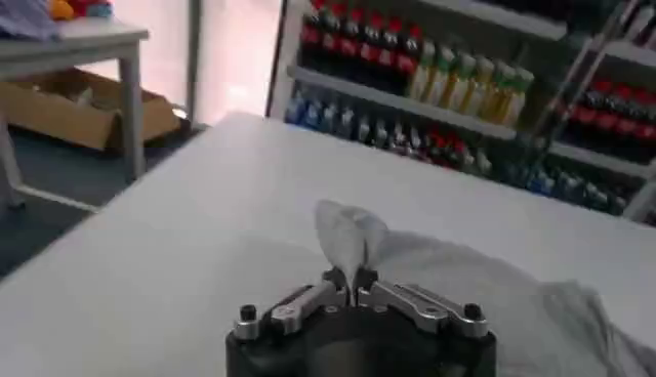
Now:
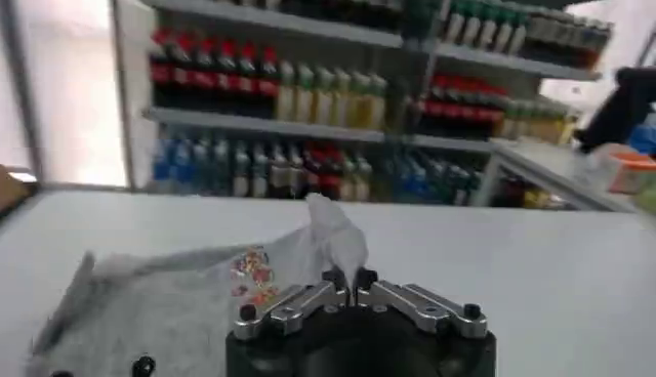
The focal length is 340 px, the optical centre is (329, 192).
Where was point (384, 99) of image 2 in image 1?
[527, 96]
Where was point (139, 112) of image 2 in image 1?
[286, 69]
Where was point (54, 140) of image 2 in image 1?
[207, 86]
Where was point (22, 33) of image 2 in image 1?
out of view
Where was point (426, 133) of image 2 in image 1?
[568, 142]
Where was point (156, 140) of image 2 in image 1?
[290, 97]
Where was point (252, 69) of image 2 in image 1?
[395, 43]
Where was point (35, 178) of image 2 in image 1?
[188, 117]
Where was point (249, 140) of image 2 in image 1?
[373, 113]
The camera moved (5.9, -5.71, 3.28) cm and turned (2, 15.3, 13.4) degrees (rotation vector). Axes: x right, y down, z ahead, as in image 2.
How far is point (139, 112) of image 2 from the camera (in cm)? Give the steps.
Match in image 1: (286, 69)
Lens distortion: small
Without the rotation = (286, 69) rotated by (-2, -15.3, -13.4) degrees = (161, 98)
Shift in x = 161 - 139 = 22 px
Pixels from centre = 161 - 329 = -168 px
Depth = (focal length · move right - pixels from centre · move ahead) / shift = (340 · 5.9 - (-168) · 3.28) / 22 = (2006 - (-551.04)) / 22 = 2557.04 / 22 = 116.2 cm
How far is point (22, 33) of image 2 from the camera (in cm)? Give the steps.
Match in image 1: out of view, so can't triangulate
Depth ≈ 148.6 cm
